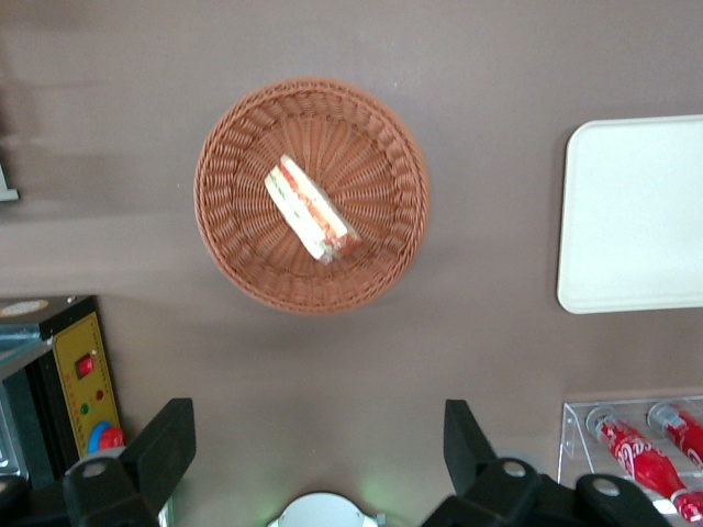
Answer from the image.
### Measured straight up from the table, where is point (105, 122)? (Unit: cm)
0.0 cm

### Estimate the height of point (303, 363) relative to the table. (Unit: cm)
0.0 cm

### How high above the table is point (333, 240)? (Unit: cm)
12.3 cm

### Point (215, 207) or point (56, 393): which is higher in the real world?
Point (56, 393)

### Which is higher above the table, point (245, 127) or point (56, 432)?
Point (56, 432)

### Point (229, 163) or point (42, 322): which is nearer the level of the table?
Point (229, 163)

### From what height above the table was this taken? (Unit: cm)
59.2 cm

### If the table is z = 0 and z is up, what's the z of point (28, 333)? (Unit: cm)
13.0 cm

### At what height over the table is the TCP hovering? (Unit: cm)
44.5 cm

